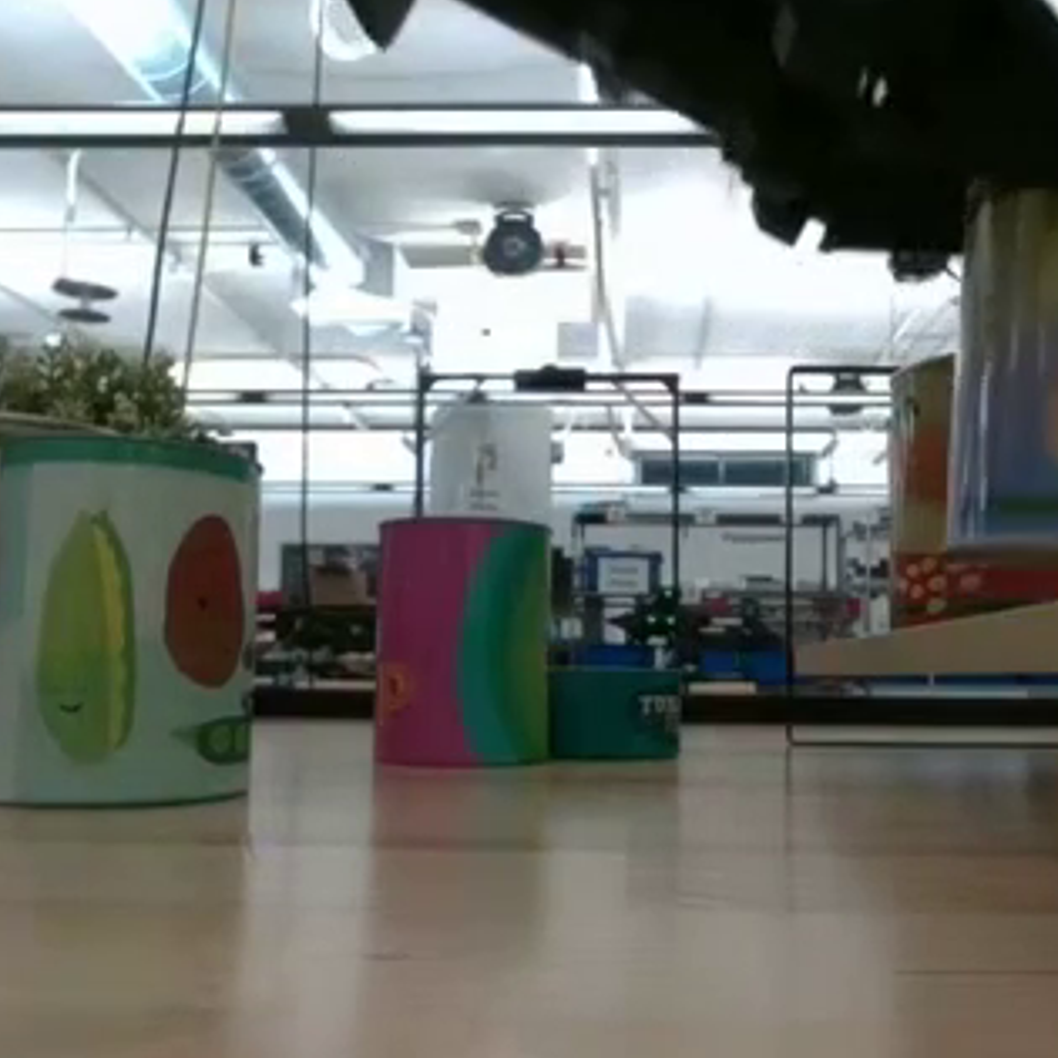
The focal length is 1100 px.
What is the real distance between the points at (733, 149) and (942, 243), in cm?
7.2
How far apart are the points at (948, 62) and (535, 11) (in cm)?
11.0
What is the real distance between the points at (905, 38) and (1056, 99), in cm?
4.2
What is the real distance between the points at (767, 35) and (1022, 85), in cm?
6.6
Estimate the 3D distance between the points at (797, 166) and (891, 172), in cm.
2.9
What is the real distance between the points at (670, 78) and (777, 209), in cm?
7.6
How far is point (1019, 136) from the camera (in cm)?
24.2
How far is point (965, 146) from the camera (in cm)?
24.0
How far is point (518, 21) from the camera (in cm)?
29.7
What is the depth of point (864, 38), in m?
0.203
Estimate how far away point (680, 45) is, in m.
0.276
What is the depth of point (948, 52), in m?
0.243
